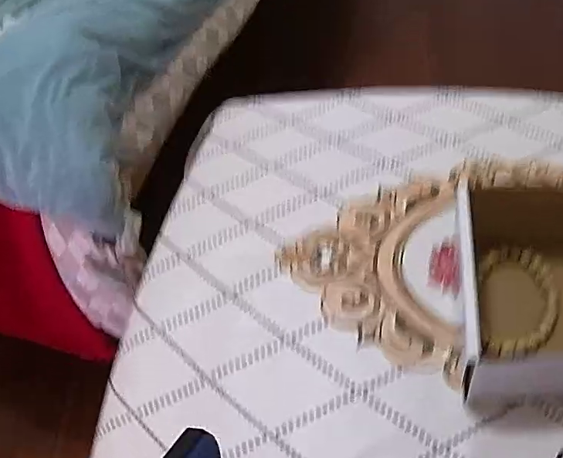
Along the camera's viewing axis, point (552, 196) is 10.4 in out.
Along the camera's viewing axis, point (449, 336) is 11.3 in out.
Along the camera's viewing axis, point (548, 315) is 10.5 in out.
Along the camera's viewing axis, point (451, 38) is 52.4 in out.
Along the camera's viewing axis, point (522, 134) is 15.3 in out.
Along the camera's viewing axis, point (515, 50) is 48.6 in out.
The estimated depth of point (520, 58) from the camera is 47.4 in.
